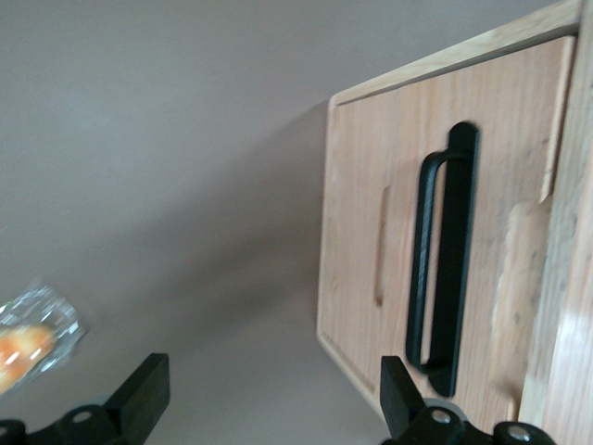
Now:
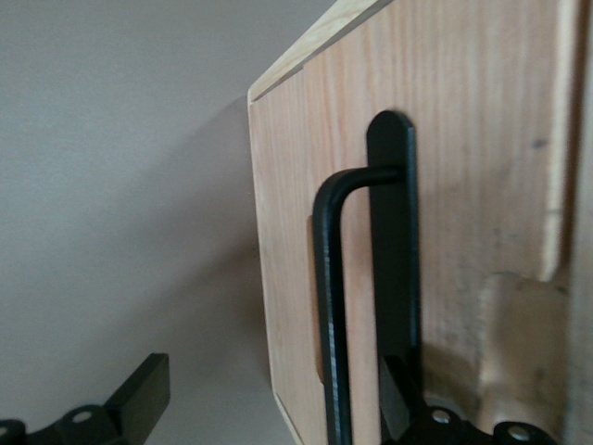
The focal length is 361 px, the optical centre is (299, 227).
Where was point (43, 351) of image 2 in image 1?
[163, 264]
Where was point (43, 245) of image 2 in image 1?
[175, 184]
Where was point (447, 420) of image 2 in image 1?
on the gripper
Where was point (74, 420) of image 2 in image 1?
on the gripper
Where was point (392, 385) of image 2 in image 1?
on the gripper
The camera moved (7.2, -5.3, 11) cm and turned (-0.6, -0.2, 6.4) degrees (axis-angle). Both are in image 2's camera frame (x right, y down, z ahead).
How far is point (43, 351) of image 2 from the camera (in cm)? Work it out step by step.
In image 1: (163, 264)
Lens distortion: small
Without the rotation = (163, 264) rotated by (0.6, 0.2, -6.4) degrees = (169, 275)
Parallax in x = 169 − 43 = 126 px
Pixels from centre = 169 − 299 = -130 px
Depth = (focal length × move right − pixels from centre × move ahead) ÷ parallax = (361 × 7.2 − (-130) × 11) ÷ 126 = (2599.2 − (-1430)) ÷ 126 = 4029.2 ÷ 126 = 32.0 cm
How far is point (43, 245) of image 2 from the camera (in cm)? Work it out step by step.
In image 1: (175, 184)
Lens distortion: small
Without the rotation = (175, 184) rotated by (0.6, 0.2, -6.4) degrees = (172, 194)
Parallax in x = 172 − 43 = 129 px
Pixels from centre = 172 − 299 = -127 px
Depth = (focal length × move right − pixels from centre × move ahead) ÷ parallax = (361 × 7.2 − (-127) × 11) ÷ 129 = (2599.2 − (-1397)) ÷ 129 = 3996.2 ÷ 129 = 31.0 cm
